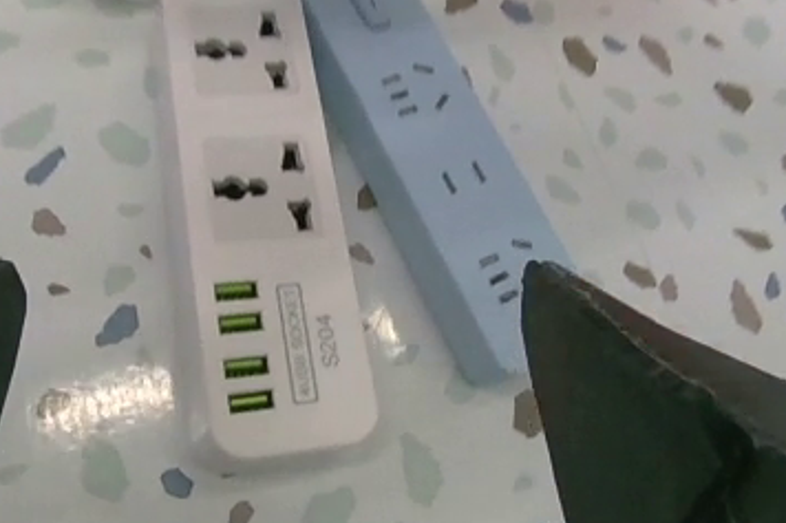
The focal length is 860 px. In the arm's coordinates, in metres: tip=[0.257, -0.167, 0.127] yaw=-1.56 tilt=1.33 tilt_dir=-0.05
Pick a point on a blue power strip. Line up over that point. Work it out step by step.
Blue power strip: at (466, 221)
Going straight down, the gripper lands at: (191, 399)
Offset right in the picture ≈ 0.087 m
Offset up in the picture ≈ 0.061 m
Picture right, in the arm's axes = (cos(yaw), sin(yaw)) = (cos(-1.56), sin(-1.56)) = (0.011, -1.000)
Picture up, in the arm's axes = (-sin(yaw), cos(yaw)) = (1.000, 0.011)
Move = offset right × picture right + offset up × picture up = 0.087 × (0.011, -1.000) + 0.061 × (1.000, 0.011) = (0.062, -0.086) m
New position = tip + move = (0.257, -0.167) + (0.062, -0.086) = (0.319, -0.253) m
Length of the move = √(0.062² + (-0.086)²) = 0.106 m
Lined up before moving (within 0.02 m)? 0.106 ≥ 0.02, so no
